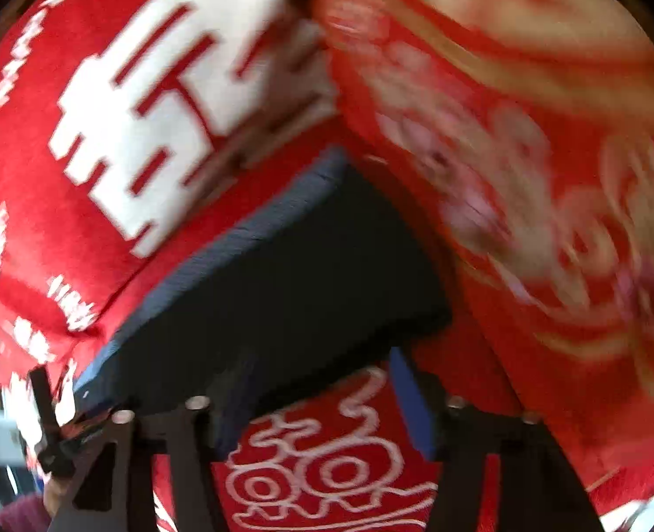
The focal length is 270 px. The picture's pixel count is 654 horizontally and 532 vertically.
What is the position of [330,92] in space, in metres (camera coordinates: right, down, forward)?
(0.004, -0.183, 0.242)

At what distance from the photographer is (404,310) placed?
16.8 cm

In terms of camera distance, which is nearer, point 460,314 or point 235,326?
point 460,314

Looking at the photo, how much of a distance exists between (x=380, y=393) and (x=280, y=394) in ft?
0.256

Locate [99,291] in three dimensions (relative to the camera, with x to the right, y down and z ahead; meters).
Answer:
(-0.365, 0.034, 0.318)

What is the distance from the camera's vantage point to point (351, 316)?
0.599 ft

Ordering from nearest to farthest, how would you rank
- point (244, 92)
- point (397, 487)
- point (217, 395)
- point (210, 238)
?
point (217, 395) < point (397, 487) < point (244, 92) < point (210, 238)

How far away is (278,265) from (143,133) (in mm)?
203

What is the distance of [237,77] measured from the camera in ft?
0.633

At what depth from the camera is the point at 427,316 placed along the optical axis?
6.36 inches

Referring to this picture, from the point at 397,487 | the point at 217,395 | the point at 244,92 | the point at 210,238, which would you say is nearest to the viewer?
the point at 217,395

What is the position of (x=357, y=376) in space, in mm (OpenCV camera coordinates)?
(20, 74, 170)

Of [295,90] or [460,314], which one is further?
[295,90]

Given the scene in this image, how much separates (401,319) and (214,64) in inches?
10.32

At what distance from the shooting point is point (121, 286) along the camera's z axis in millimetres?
331

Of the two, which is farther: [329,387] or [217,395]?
[329,387]

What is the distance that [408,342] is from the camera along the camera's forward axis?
0.164 metres

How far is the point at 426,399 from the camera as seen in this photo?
7.3 cm

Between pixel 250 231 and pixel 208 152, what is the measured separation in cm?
9.7

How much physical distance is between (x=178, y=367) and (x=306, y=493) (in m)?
0.179

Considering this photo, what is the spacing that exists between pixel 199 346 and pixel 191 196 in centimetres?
16.0

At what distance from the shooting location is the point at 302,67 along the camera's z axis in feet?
0.679

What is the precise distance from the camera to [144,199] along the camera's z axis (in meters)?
0.253
